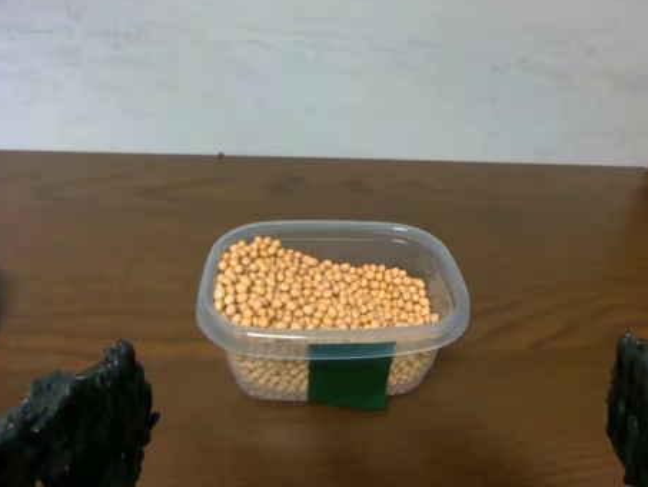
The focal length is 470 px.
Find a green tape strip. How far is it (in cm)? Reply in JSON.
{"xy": [346, 380], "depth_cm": 26.7}
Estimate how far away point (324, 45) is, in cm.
54.3
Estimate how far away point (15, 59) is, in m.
0.497
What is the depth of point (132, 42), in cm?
50.7
